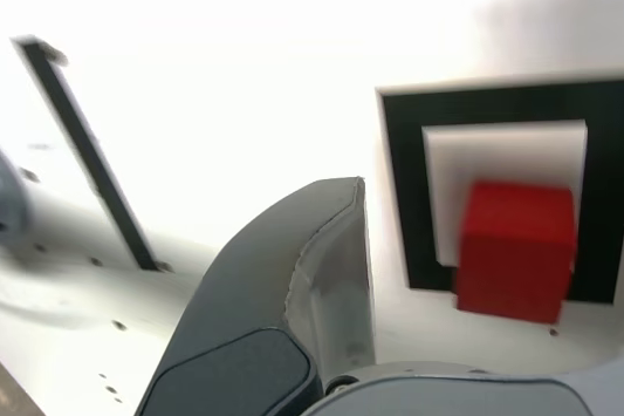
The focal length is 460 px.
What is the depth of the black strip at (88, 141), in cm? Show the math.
Physical size ≈ 14.8 cm
Endpoints: (31, 38), (159, 269)
Size in the image = sqrt((159 - 31)^2 + (269 - 38)^2) = 264 px
Distance = focal length * physical size / size in the image = 460 * 14.8 / 264 = 25.8 cm
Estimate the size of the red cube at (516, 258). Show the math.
Physical size ≈ 5.4 cm
Endpoints: (509, 316), (525, 185)
Size in the image = sqrt((525 - 509)^2 + (316 - 185)^2) = 132 px
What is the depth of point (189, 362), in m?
0.07
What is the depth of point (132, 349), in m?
0.38
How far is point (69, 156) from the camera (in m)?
0.27
